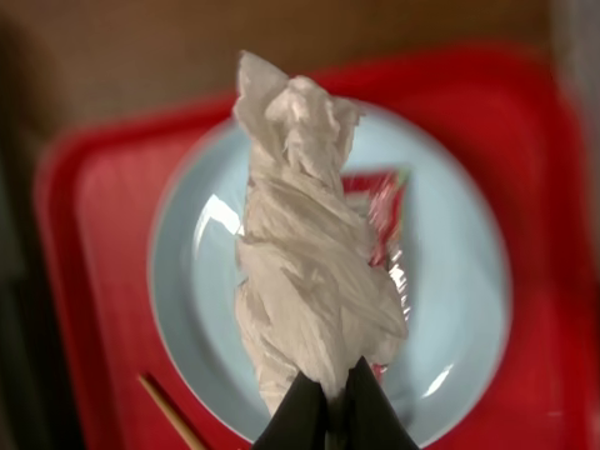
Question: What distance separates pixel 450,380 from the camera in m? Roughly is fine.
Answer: 0.19 m

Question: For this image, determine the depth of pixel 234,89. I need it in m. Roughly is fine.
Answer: 0.23 m

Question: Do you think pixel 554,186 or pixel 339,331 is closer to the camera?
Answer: pixel 339,331

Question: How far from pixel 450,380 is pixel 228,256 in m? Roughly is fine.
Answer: 0.13 m

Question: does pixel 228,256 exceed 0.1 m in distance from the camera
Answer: yes

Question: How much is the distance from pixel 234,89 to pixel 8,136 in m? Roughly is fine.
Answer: 0.17 m

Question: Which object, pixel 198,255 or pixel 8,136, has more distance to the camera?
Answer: pixel 8,136

